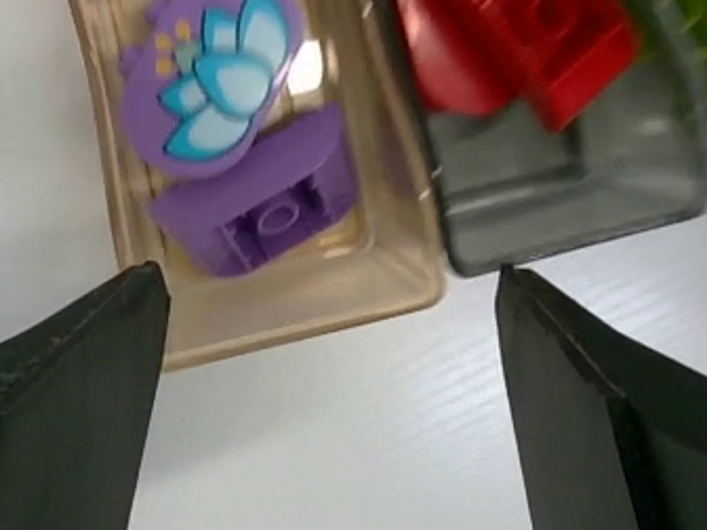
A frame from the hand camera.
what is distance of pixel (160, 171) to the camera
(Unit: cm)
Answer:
Depth: 22.8 centimetres.
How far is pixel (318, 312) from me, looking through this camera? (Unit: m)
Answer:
The depth is 0.220 metres.
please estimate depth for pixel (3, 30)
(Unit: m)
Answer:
That's 0.244 metres.
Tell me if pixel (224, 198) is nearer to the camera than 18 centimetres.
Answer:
no
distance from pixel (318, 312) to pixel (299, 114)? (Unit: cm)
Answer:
Somewhere around 7.6 centimetres.
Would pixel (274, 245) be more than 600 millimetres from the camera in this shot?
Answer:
no
